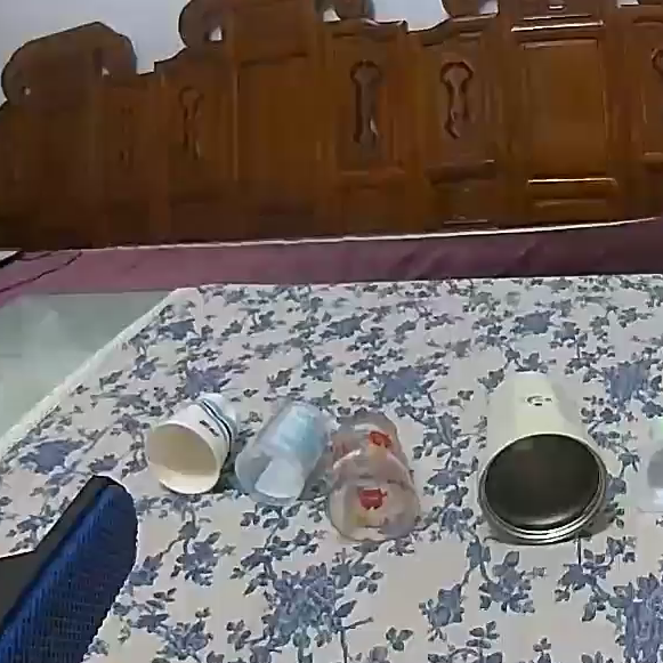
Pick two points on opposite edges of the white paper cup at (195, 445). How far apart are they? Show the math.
Real span: about 6.6 cm
Edges: (172, 415), (220, 478)
Span in the image = sqrt((220 - 172)^2 + (478 - 415)^2) = 79 px
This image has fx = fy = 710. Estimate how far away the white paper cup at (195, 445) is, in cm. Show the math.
Distance = focal length * real span / span in the image = 710 * 6.6 / 79 = 59.3 cm
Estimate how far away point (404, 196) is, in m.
1.634
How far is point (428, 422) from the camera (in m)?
0.650
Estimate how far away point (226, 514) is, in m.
0.544
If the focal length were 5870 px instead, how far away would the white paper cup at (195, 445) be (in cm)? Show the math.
Distance = focal length * real span / span in the image = 5870 * 6.6 / 79 = 490.4 cm
